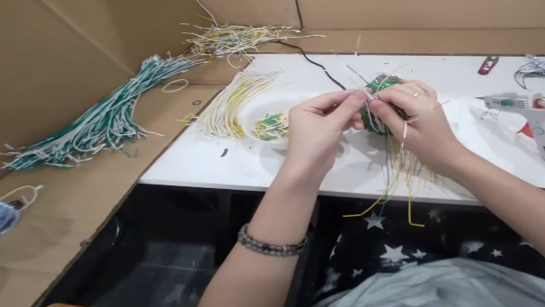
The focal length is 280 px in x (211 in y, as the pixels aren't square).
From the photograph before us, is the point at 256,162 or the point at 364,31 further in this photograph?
the point at 364,31

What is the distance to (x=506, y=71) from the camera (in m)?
0.399

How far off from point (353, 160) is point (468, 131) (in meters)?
0.174

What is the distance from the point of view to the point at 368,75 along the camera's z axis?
0.478 m

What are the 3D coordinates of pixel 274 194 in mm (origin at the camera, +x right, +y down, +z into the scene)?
(5, 50, 291)

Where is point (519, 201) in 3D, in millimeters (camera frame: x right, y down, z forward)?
(220, 62, 224)

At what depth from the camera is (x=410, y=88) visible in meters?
0.273

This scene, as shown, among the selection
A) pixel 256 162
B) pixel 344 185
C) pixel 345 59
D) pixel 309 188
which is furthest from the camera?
pixel 345 59

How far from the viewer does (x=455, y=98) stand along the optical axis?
38.2 centimetres

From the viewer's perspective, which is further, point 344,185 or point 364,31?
point 364,31

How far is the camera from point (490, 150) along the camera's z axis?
1.016 feet

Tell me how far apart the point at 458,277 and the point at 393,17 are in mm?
719

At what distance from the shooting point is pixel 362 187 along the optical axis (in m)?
0.325

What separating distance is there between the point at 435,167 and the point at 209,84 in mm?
449

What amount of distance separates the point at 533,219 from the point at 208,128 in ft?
1.350

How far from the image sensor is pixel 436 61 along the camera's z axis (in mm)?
472

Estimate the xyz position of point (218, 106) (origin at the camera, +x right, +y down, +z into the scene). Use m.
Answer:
(-0.083, -0.101, 0.476)

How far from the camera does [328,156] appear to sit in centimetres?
27.8

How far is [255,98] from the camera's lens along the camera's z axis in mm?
479

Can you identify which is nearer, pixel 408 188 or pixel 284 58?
pixel 408 188

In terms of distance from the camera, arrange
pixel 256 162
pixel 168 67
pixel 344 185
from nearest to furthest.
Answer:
pixel 344 185 < pixel 256 162 < pixel 168 67

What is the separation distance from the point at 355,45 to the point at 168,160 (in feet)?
1.565

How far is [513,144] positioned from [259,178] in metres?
0.330
